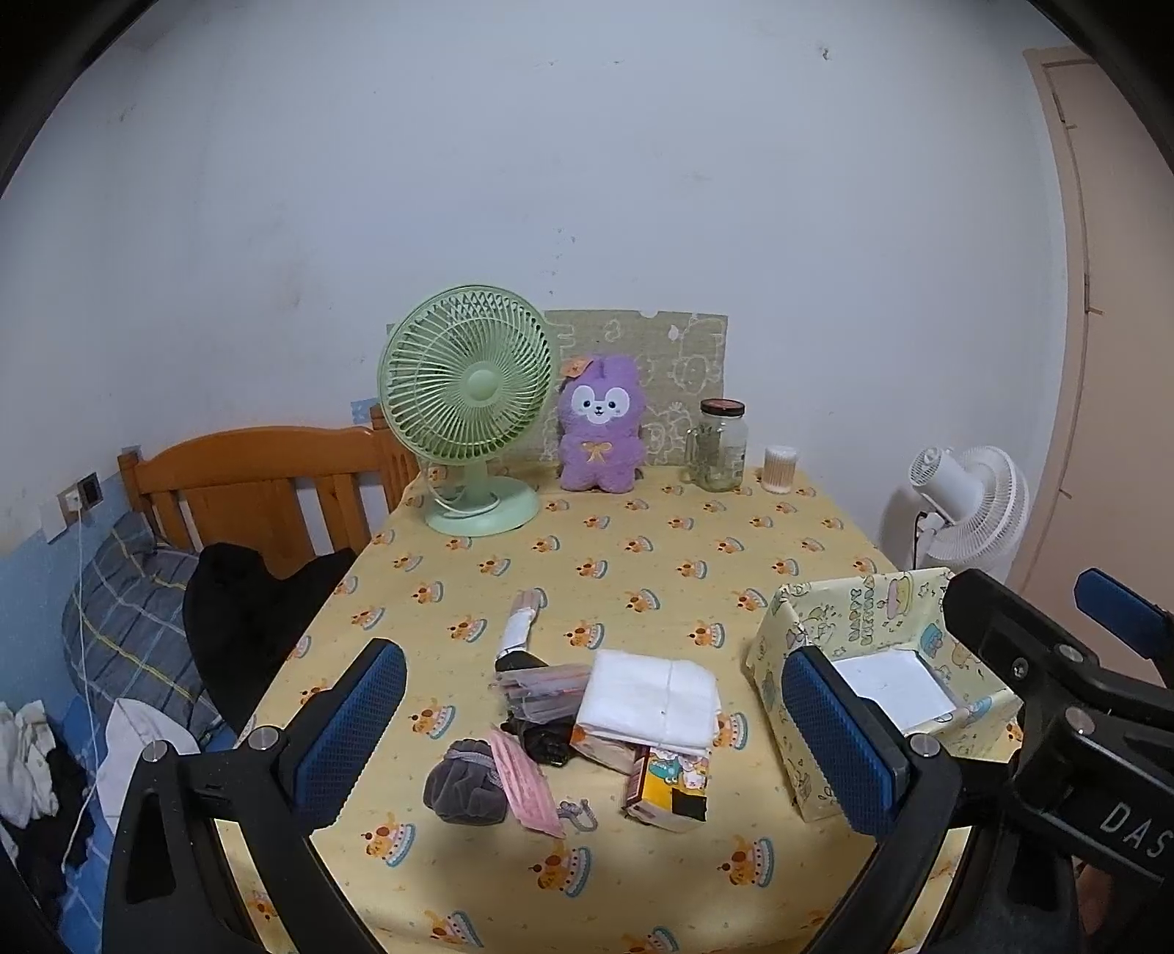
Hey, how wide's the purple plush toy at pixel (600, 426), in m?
0.128 metres.
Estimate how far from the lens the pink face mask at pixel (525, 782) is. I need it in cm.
25.3 centimetres.
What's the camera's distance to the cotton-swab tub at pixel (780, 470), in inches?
27.5 inches.
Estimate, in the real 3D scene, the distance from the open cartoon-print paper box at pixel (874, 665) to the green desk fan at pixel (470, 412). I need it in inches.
19.3 inches.
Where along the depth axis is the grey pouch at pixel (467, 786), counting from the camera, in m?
0.240 metres.
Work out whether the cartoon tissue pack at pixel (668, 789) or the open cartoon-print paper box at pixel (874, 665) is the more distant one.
The open cartoon-print paper box.
